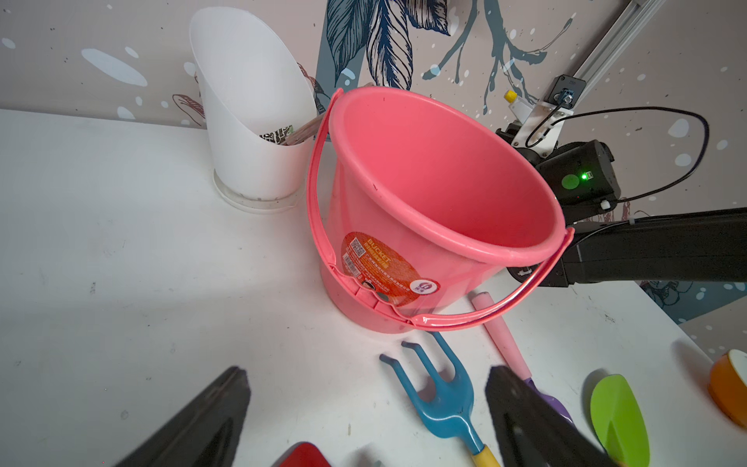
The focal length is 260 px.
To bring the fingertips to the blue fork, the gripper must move 7 cm right, 17 cm down and 8 cm forward.
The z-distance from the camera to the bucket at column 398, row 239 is 18 cm.
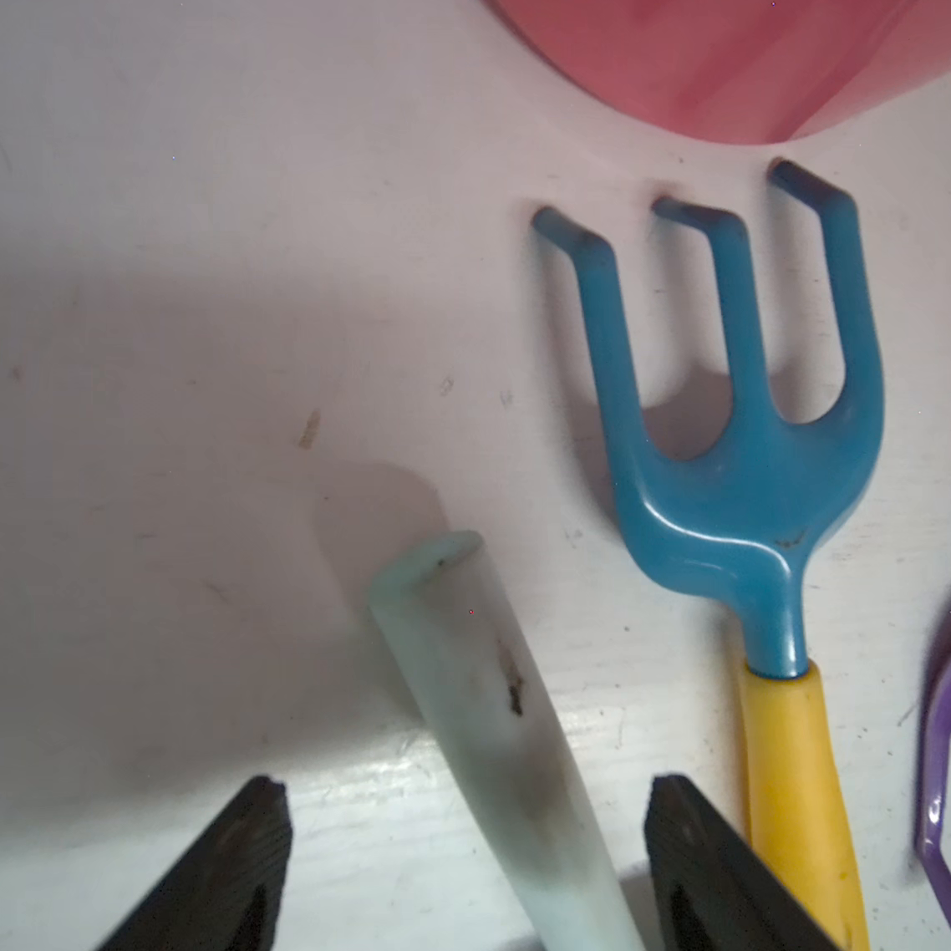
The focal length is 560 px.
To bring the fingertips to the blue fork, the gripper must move 5 cm right, 3 cm up and 4 cm forward.
